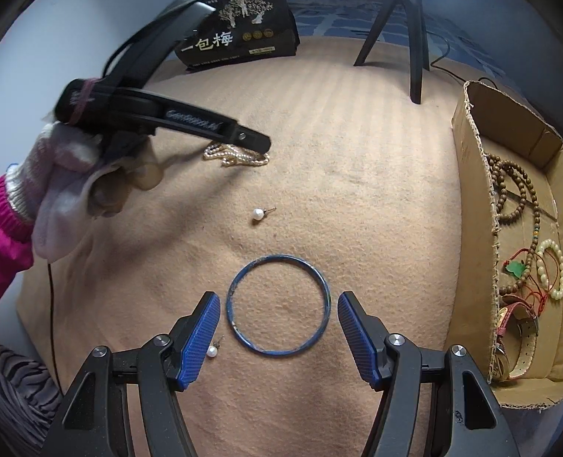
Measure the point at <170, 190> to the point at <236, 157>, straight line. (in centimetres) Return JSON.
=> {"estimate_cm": 7.7}
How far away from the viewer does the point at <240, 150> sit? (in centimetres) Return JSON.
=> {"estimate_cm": 21.7}
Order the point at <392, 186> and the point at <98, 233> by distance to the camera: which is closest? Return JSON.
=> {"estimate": "point at <392, 186>"}
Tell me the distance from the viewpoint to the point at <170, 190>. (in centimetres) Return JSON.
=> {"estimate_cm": 21.4}
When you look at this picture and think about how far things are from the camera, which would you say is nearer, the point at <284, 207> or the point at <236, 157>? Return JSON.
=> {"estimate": "point at <284, 207>"}
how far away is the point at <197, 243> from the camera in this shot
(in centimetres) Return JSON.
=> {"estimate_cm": 17.9}
